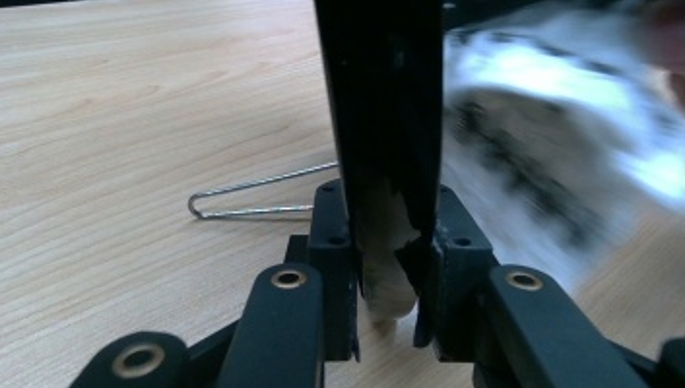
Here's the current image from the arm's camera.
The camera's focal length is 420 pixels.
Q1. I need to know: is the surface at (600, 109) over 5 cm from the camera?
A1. yep

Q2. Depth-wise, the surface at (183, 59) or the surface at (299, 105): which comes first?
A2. surface at (299, 105)

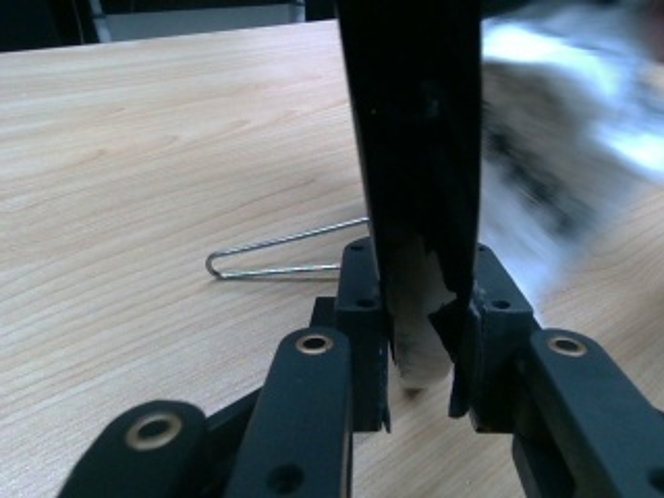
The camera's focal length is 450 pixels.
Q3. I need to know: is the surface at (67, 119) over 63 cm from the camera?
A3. nope

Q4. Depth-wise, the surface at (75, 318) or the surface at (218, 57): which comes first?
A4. surface at (75, 318)

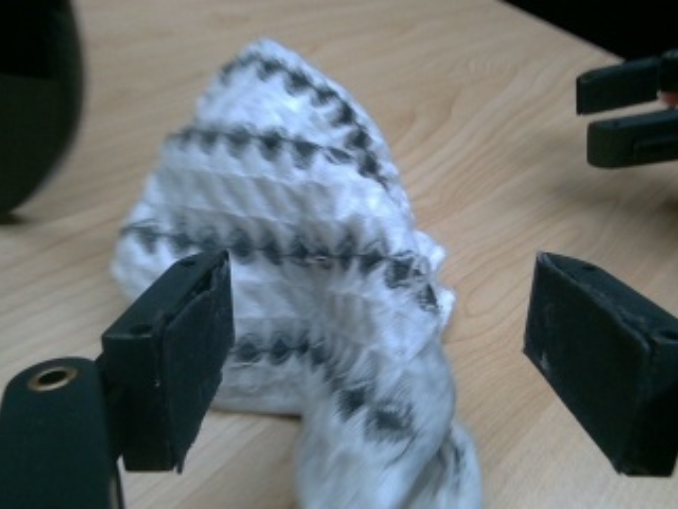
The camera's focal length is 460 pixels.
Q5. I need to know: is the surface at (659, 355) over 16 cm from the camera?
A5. nope

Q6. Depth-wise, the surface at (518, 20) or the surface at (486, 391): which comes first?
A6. surface at (486, 391)

